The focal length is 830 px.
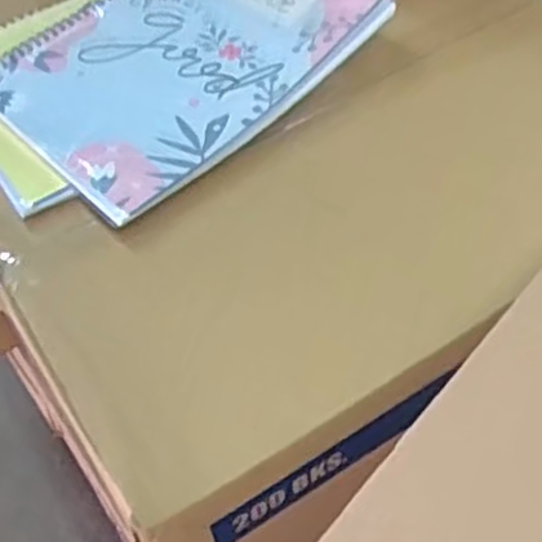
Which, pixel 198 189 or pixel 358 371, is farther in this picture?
pixel 198 189

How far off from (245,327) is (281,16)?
0.21m

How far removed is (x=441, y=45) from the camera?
20.83 inches

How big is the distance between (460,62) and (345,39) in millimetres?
83

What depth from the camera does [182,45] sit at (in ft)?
1.68

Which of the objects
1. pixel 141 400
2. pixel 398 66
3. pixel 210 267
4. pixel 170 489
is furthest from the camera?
pixel 398 66

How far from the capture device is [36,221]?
1.506ft

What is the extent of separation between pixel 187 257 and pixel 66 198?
76 millimetres

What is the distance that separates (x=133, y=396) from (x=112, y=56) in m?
0.23

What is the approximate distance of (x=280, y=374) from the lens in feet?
1.37

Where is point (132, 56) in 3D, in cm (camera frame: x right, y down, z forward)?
(-8.5, -13.2, 50.9)

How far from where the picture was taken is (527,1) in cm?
55.6

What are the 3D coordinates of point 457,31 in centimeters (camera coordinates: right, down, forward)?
(12.2, -15.7, 53.8)

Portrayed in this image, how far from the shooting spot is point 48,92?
496mm

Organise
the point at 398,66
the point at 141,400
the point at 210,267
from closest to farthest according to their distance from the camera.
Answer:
1. the point at 141,400
2. the point at 210,267
3. the point at 398,66

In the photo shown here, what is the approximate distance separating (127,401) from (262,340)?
0.247ft

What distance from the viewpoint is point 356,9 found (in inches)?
19.55

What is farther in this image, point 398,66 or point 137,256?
point 398,66

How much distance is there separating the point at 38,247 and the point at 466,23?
309 millimetres

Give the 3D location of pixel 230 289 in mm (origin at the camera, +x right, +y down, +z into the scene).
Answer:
(-21, 10, 442)

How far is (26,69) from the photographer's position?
19.88 inches

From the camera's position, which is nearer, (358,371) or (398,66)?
(358,371)

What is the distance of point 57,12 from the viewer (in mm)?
550
